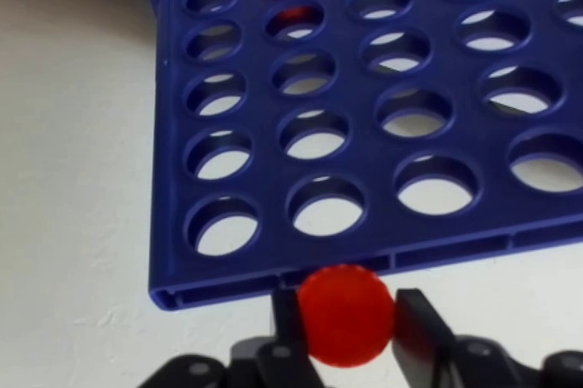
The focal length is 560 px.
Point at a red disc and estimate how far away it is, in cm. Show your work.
Location: (345, 320)
Edges: (338, 265), (358, 365)
Size in pixels = √((358 − 338)² + (365 − 265)²) = 102 px
Actual size ≈ 2.9 cm
Depth = focal length × actual size ÷ size in pixels = 560 × 2.9 ÷ 102 = 15.9 cm
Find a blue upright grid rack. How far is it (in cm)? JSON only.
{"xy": [276, 256], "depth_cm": 17.5}
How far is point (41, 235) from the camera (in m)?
0.305
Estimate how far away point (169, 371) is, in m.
0.118
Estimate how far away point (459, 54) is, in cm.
20.1
